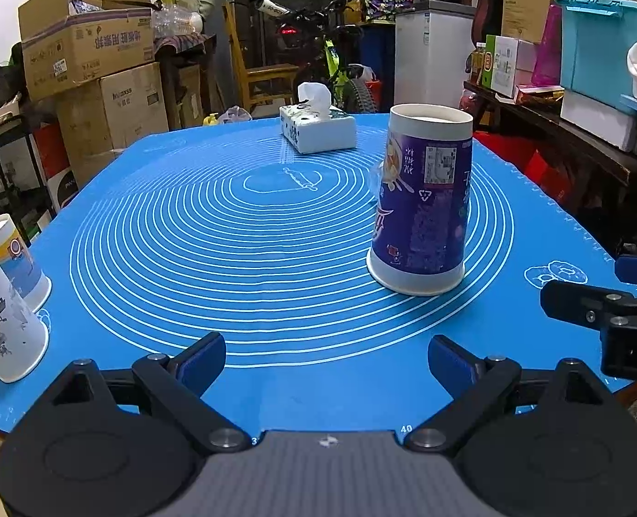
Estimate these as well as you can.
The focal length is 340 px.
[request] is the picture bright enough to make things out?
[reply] yes, the table is well lit and easy to see.
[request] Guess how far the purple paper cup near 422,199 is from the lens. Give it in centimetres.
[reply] 20.4 cm
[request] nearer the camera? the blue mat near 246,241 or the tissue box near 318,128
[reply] The blue mat
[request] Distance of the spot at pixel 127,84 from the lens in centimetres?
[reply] 91.1 cm
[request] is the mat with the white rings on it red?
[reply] no, it's blue
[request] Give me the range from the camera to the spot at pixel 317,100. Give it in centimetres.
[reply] 46.9 cm
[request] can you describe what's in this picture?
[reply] a black gripper faces a table covered by a blue mat with white rings, with paper cups and a tissue box on it and boxes and other clutter behind.
